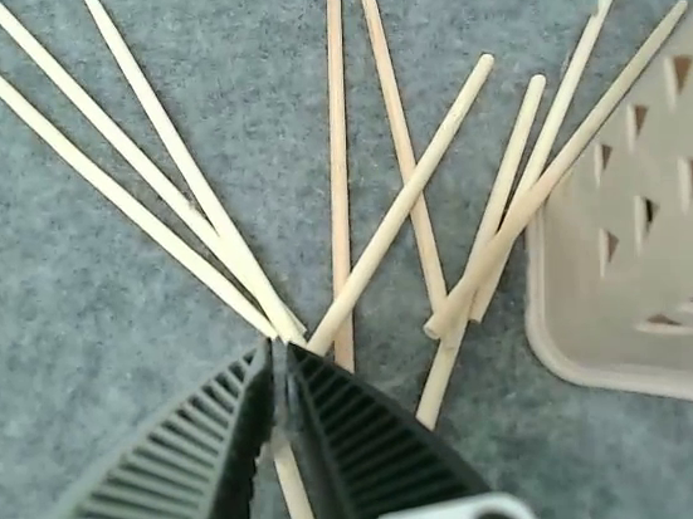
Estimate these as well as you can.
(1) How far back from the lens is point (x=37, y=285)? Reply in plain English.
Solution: The depth of point (x=37, y=285) is 176 millimeters.
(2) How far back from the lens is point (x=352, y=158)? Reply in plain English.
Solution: The depth of point (x=352, y=158) is 204 millimeters.
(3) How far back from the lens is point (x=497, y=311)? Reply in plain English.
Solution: The depth of point (x=497, y=311) is 186 millimeters.
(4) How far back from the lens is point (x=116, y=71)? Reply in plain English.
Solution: The depth of point (x=116, y=71) is 210 millimeters.
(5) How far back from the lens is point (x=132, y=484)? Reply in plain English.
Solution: The depth of point (x=132, y=484) is 85 millimeters.
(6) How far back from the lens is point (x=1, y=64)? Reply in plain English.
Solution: The depth of point (x=1, y=64) is 207 millimeters.
